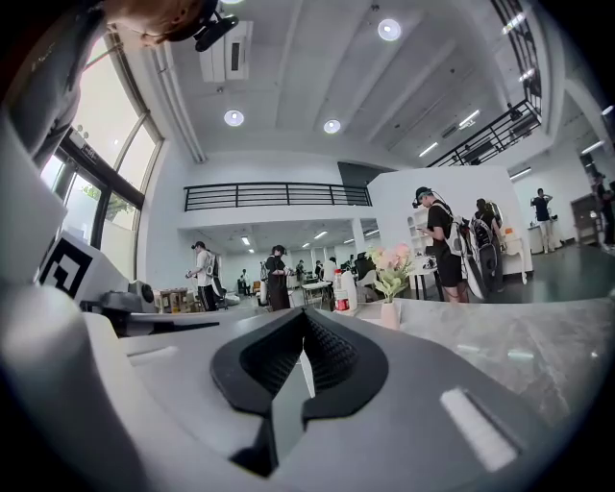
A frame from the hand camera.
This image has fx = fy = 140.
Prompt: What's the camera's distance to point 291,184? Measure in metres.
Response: 4.30 m

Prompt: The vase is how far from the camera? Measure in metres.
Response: 0.37 m

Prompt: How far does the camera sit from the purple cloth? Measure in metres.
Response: I can't find the purple cloth in this picture.

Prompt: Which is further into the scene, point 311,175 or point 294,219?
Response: Point 311,175

